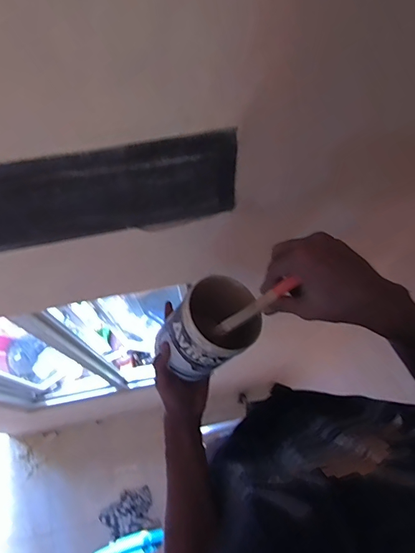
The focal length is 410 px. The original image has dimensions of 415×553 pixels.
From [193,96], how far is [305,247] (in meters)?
0.20

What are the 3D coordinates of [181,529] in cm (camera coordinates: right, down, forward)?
(-3.3, 31.4, 50.7)

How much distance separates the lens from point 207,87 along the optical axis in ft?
1.41

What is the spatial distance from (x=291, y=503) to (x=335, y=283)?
197mm

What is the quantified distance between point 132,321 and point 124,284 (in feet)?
4.86

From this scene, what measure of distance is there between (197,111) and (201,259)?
16.87 inches

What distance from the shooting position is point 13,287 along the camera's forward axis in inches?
36.46

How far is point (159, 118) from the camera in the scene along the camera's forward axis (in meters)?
0.45

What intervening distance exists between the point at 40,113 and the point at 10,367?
6.996 feet

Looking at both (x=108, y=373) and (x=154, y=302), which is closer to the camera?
(x=108, y=373)

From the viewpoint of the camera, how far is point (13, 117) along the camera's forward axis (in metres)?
0.45

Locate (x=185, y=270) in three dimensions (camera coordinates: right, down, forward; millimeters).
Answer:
(-48, -13, 893)

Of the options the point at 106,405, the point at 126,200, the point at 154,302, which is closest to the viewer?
the point at 126,200

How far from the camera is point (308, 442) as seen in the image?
45.0 centimetres

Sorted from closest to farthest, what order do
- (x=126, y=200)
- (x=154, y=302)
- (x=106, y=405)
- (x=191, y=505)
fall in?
(x=191, y=505), (x=126, y=200), (x=154, y=302), (x=106, y=405)

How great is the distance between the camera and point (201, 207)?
0.64 meters

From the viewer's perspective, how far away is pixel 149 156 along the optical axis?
0.51 m

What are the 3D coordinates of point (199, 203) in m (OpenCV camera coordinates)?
(-0.012, -0.113, 0.633)

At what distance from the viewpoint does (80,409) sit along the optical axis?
2.67m

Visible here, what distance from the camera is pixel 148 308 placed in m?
2.24

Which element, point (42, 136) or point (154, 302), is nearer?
point (42, 136)

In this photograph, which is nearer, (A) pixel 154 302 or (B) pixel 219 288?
(B) pixel 219 288

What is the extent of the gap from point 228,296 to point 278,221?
0.667 ft
